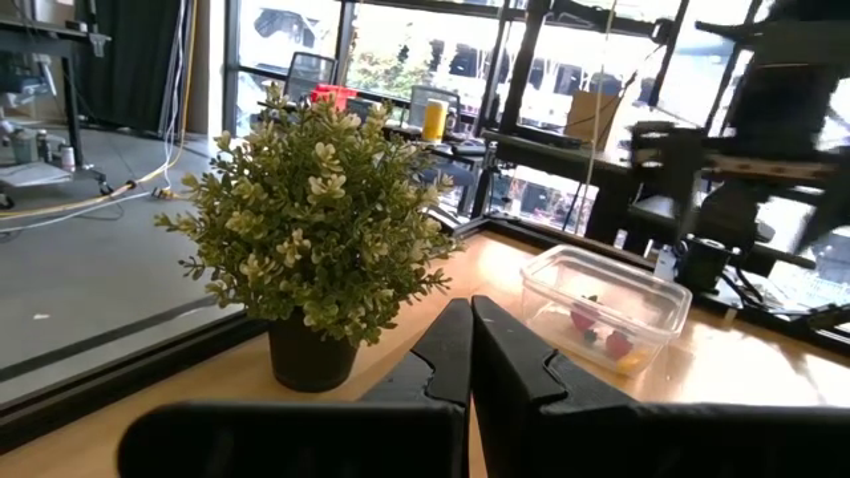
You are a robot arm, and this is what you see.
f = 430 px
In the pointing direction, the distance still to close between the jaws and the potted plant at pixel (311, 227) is 0.139m.
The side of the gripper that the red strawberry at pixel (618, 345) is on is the right.
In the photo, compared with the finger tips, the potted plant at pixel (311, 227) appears higher.
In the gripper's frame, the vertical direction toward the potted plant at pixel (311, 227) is down.
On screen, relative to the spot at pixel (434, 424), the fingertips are higher.
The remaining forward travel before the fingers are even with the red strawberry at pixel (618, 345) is 0.273m.
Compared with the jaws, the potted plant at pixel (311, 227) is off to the left.
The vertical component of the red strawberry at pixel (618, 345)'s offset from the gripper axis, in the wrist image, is 0.188m down.
